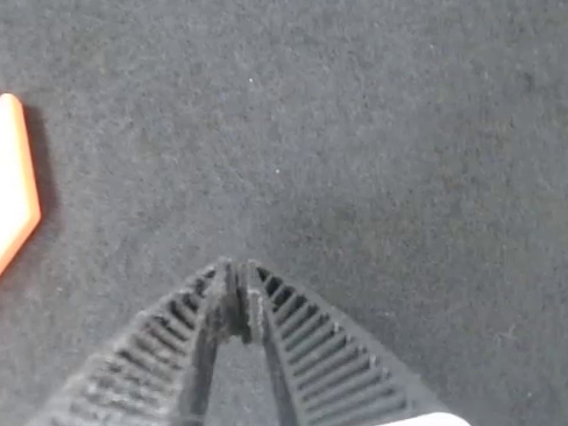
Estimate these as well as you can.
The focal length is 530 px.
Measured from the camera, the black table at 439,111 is 15.3 centimeters away.
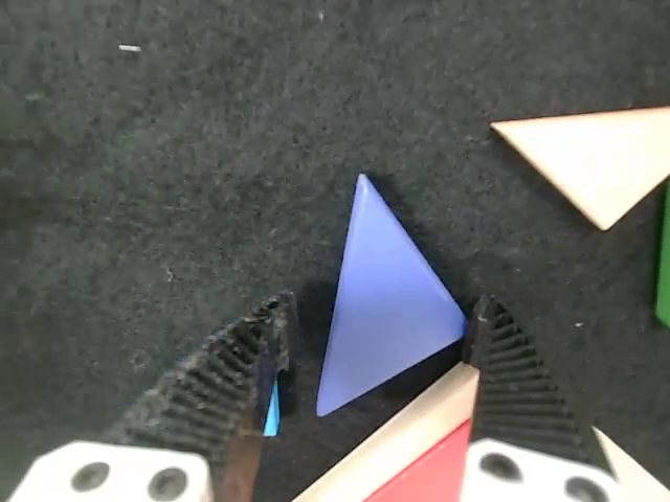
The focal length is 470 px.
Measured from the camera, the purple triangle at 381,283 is 11.6 centimeters away.
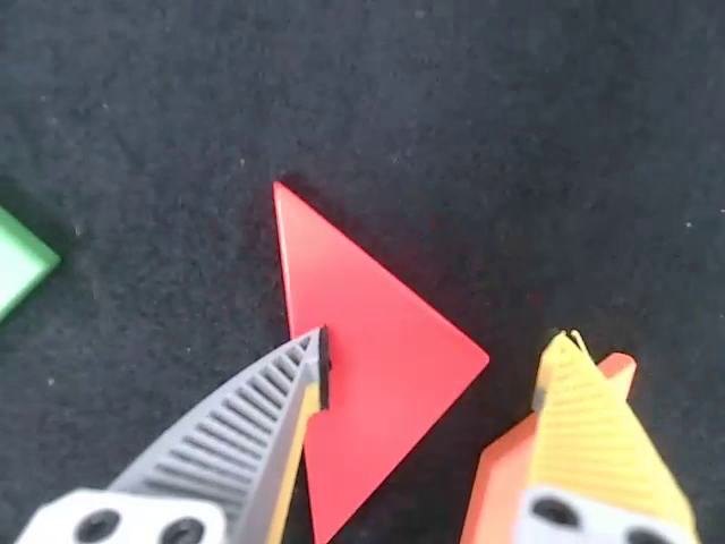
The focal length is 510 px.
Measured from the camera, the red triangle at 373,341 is 11.7 centimeters away.
